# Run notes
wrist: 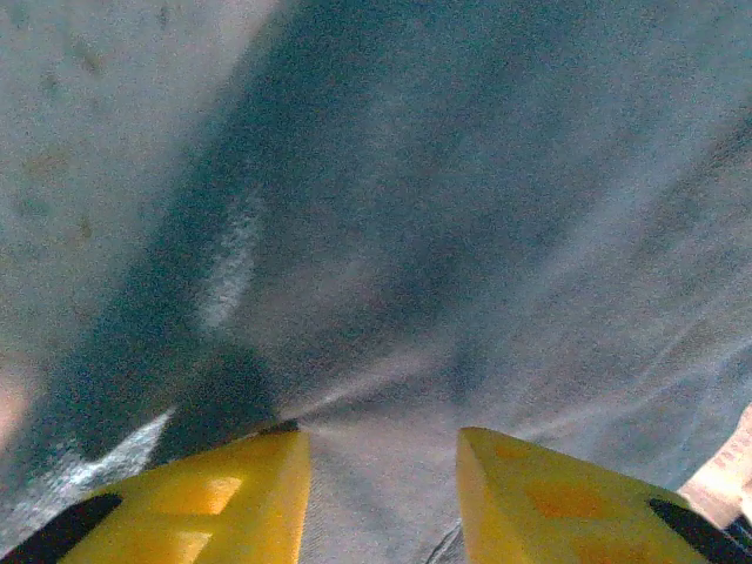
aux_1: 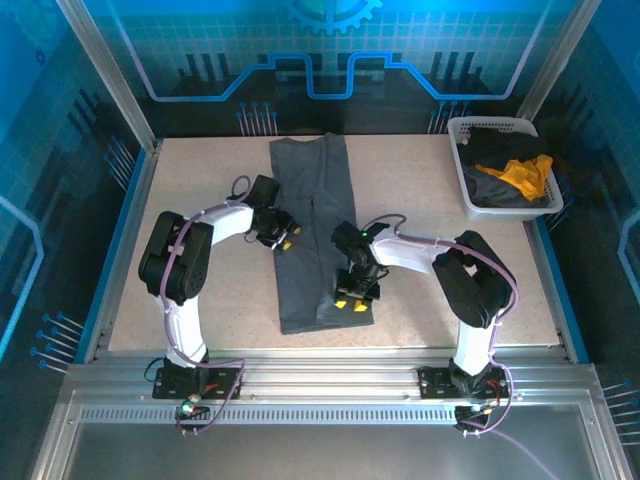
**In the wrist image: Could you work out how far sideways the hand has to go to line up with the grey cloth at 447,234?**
0.5 in to the right

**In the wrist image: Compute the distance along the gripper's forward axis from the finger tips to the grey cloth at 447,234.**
0.5 in

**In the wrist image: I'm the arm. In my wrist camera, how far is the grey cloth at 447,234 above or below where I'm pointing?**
1.7 in up

